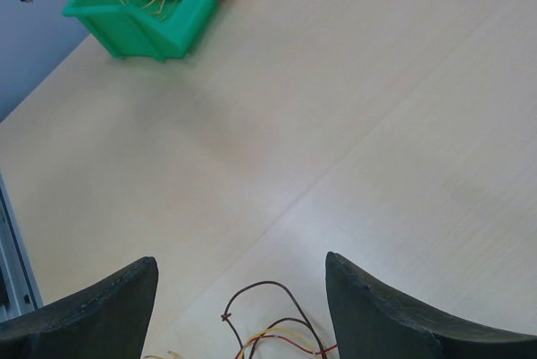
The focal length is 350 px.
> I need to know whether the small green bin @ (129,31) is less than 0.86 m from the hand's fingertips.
Yes
